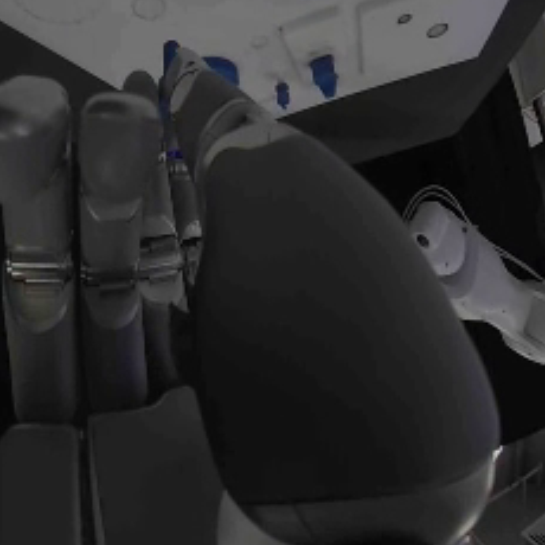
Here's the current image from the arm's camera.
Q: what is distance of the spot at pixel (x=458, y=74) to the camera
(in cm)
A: 36.7 cm
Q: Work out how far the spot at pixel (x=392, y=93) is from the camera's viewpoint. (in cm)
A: 39.3 cm
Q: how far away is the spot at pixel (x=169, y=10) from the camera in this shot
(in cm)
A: 17.2 cm
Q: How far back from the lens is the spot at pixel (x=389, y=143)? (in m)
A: 0.634 m
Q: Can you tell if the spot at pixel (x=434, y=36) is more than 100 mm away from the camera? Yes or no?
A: yes
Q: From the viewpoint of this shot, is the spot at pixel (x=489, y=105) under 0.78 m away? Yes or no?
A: no
